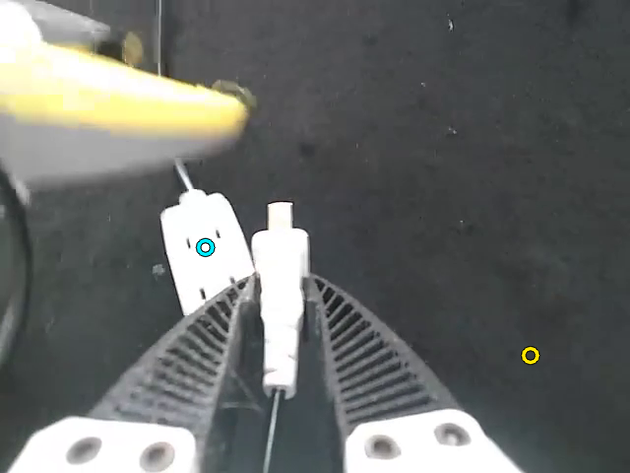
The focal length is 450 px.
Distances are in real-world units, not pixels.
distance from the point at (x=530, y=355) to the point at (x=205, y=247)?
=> 13.5 cm
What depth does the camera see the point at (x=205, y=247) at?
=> 17.6 cm
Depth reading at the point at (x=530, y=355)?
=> 17.8 cm
